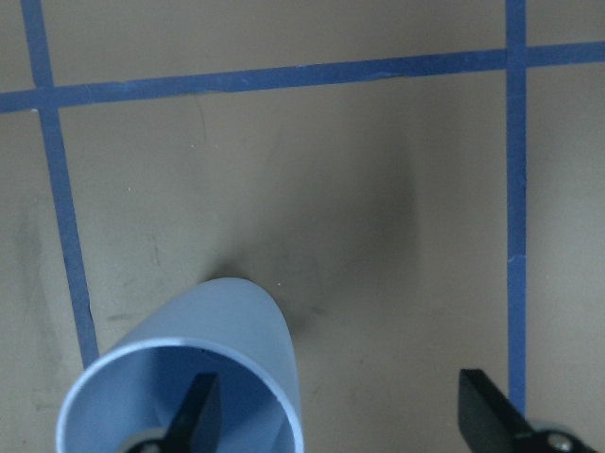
The point at x=477, y=305 appears at a camera distance of 9.3 inches.
The point at x=429, y=171 sits 8.8 inches from the camera.
In the real scene, the point at x=429, y=171 and the point at x=433, y=57 are separated by 2.2 inches, point to point.
Seen from the camera, the point at x=427, y=289 lies at a depth of 9.3 inches.
Measured in 3D, the distance from the point at x=135, y=238 to the point at x=242, y=114 is 3.4 inches.
The distance of the point at x=427, y=289 from the point at x=475, y=54 is about 4.8 inches.
The point at x=475, y=54 sits 8.4 inches from the camera.
